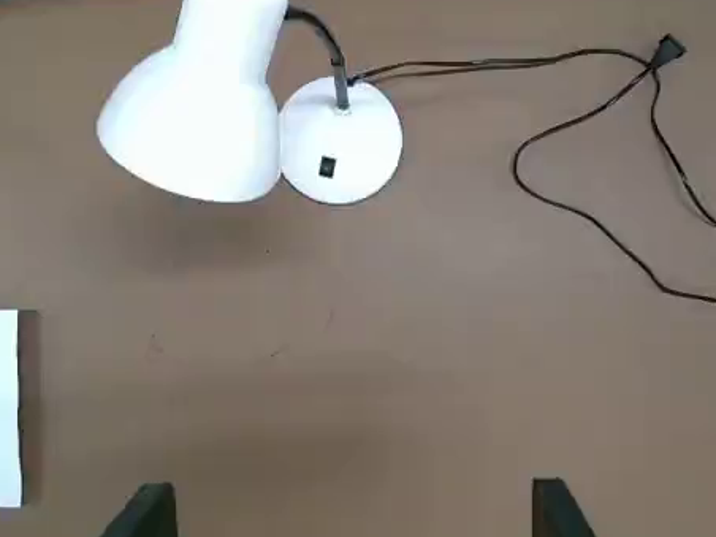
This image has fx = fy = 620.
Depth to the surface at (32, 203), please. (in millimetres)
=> Looks like 699 mm.
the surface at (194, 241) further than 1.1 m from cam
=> no
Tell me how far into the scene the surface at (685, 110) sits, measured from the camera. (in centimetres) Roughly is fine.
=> Depth: 66 cm.
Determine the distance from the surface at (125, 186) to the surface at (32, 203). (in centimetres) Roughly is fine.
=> About 11 cm.
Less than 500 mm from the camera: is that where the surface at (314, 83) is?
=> no
